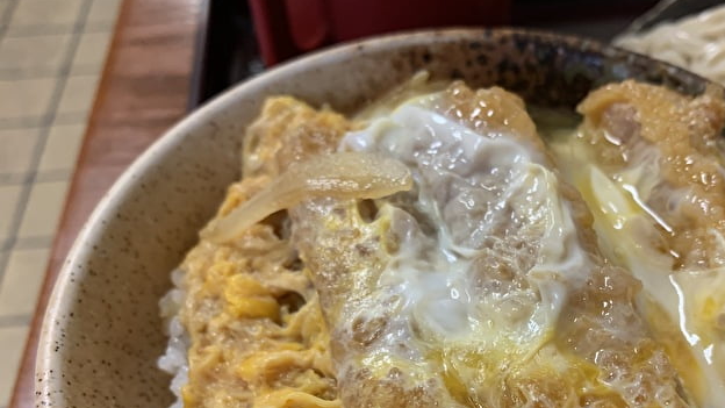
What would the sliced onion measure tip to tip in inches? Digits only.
1.5

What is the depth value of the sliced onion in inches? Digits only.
8.1

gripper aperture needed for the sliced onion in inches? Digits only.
0.3

